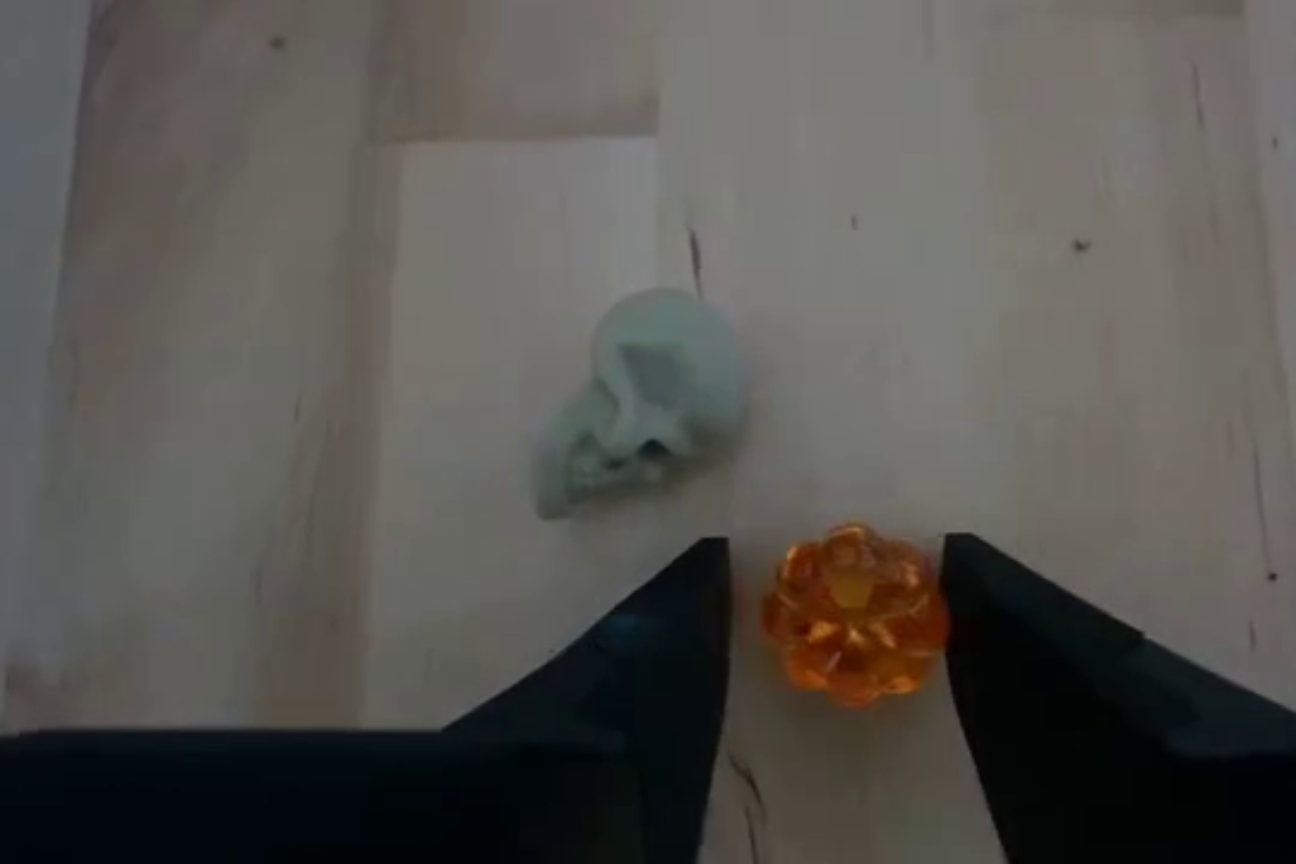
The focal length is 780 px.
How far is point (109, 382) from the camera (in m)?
0.109
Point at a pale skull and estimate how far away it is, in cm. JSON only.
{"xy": [649, 421], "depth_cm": 10.4}
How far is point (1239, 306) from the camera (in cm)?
11.3
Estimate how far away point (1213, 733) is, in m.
0.057
